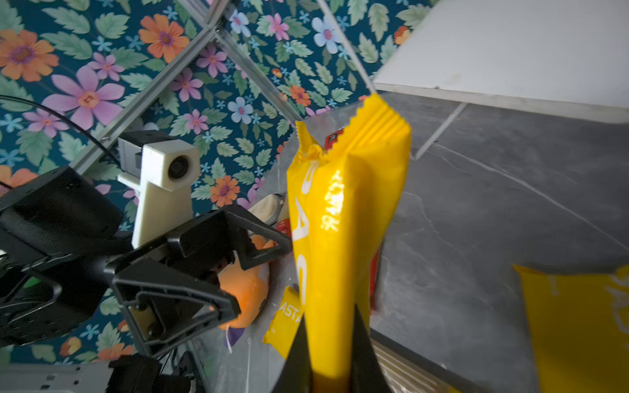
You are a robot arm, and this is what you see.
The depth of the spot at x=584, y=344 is seventeen centimetres.
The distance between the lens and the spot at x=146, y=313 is fifteen centimetres.
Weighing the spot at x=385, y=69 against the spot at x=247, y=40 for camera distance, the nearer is the spot at x=385, y=69.
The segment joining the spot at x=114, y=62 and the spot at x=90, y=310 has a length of sixty-four centimetres.
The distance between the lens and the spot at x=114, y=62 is fifty-seven centimetres.
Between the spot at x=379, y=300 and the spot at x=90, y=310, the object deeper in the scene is the spot at x=379, y=300.
